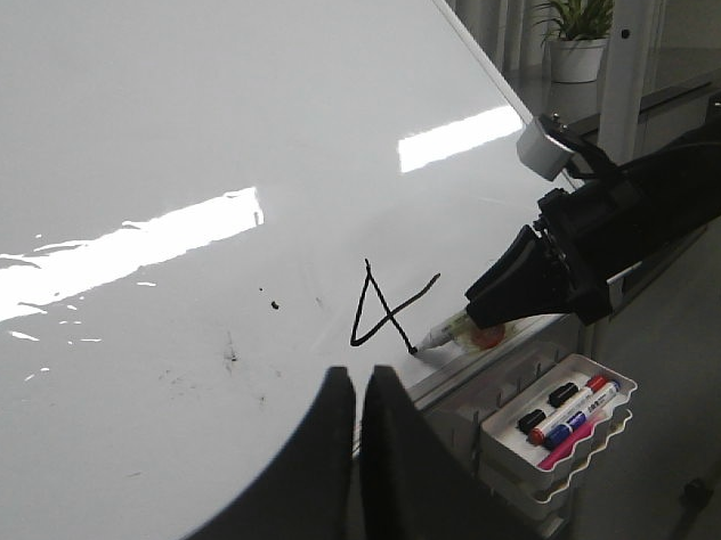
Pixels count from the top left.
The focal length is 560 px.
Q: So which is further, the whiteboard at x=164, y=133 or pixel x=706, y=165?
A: the whiteboard at x=164, y=133
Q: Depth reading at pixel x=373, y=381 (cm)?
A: 10.7 centimeters
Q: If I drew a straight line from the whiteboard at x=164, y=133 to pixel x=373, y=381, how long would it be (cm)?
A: 39.3 centimeters
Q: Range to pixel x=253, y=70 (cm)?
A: 51.4 centimeters
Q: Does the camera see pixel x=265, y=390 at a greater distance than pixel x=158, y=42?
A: no
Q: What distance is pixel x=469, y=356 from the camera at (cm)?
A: 47.6 centimeters
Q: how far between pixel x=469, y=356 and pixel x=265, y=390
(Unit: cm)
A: 18.0 centimeters
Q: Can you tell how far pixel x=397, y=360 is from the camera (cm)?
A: 44.5 centimeters
